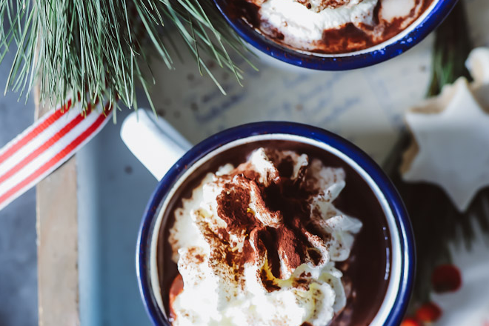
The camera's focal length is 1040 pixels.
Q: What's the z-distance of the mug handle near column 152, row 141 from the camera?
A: 12.6 in
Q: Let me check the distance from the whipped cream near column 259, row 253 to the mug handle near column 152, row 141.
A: 1.9 in
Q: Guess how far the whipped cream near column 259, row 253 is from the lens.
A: 12.0 in
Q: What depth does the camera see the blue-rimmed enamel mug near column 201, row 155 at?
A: 12.4 in
